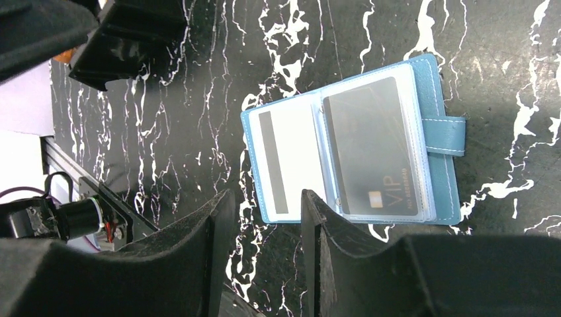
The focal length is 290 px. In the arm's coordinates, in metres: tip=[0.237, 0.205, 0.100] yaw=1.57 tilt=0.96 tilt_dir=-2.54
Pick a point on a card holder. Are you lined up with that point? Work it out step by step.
Card holder: at (357, 149)
Going straight down, the gripper lands at: (333, 174)
Offset right in the image ≈ 0.018 m
Offset up in the image ≈ 0.019 m
Image right, in the arm's axes = (cos(yaw), sin(yaw)) = (cos(1.57), sin(1.57)) = (0.001, 1.000)
Image up, in the arm's axes = (-sin(yaw), cos(yaw)) = (-1.000, 0.001)
Move = offset right · image right + offset up · image up = 0.018 · (0.001, 1.000) + 0.019 · (-1.000, 0.001) = (-0.019, 0.018) m
Target = tip + move = (0.237, 0.205) + (-0.019, 0.018) = (0.218, 0.223) m
Distance to move = √((-0.019)² + 0.018²) = 0.026 m
Lined up (within 0.02 m)? 0.026 ≥ 0.02, so no
